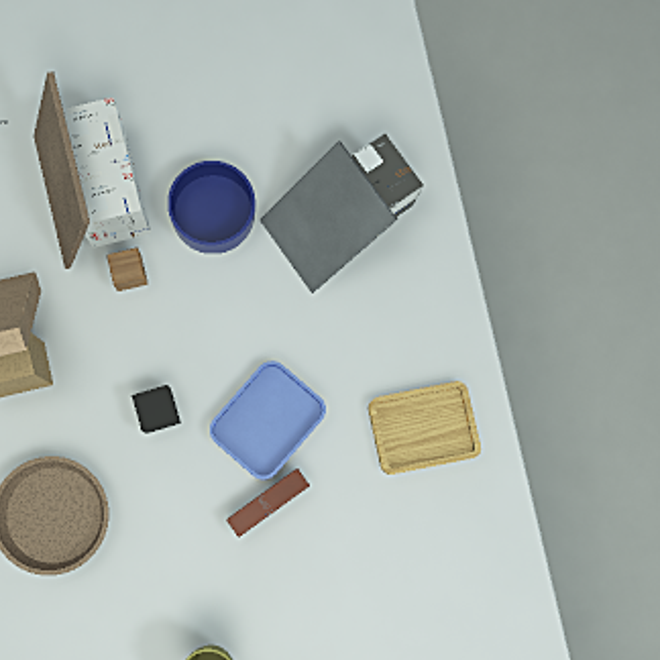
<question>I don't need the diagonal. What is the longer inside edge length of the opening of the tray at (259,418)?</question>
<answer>10 cm</answer>
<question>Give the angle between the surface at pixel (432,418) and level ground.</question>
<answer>0°</answer>
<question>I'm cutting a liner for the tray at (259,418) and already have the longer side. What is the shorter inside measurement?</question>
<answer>8 cm</answer>
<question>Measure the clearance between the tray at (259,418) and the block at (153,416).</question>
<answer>3 cm</answer>
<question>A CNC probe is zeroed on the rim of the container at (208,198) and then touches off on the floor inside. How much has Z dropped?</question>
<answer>3 cm</answer>
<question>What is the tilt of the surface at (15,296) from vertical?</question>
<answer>33°</answer>
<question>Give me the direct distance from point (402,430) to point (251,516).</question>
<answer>18 cm</answer>
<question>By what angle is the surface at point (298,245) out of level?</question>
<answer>43°</answer>
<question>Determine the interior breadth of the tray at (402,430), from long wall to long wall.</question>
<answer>7 cm</answer>
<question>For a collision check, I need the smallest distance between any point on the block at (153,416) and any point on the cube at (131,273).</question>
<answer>11 cm</answer>
